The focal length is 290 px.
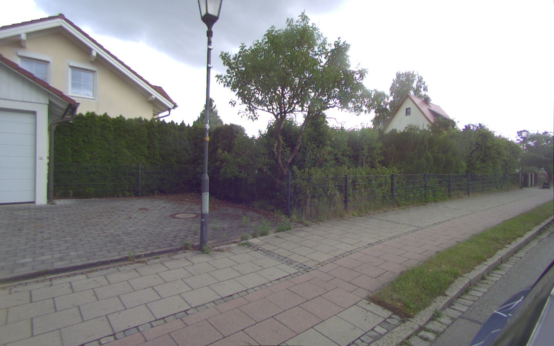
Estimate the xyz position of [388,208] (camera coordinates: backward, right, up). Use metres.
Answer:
(-8.84, 3.55, -1.15)

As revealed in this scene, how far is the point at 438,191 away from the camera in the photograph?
11.4 m

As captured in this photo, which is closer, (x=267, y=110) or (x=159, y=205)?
(x=267, y=110)

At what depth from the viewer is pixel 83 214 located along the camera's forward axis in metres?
6.62

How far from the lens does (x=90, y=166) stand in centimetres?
913

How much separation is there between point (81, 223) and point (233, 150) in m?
3.87

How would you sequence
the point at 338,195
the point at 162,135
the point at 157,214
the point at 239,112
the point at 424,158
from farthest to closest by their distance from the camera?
the point at 424,158 → the point at 162,135 → the point at 338,195 → the point at 157,214 → the point at 239,112

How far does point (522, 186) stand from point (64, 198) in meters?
27.6

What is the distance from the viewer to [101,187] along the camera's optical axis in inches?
368

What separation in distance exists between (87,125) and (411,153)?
460 inches

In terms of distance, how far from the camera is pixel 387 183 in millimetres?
9606

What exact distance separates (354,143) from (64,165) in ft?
31.5

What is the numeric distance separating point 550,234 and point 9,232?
439 inches

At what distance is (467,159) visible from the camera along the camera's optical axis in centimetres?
1561

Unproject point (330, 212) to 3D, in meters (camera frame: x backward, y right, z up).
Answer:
(-7.21, 1.43, -1.03)

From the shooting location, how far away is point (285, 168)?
8192 mm

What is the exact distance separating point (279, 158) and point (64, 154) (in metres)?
6.54

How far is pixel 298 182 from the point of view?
7412 mm

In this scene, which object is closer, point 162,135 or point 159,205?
point 159,205

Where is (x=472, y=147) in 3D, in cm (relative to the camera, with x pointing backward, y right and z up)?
(-1645, 1145, 124)

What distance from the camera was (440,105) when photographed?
3693cm

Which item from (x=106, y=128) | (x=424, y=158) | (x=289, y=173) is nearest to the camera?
(x=289, y=173)

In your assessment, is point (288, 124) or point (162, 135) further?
point (162, 135)
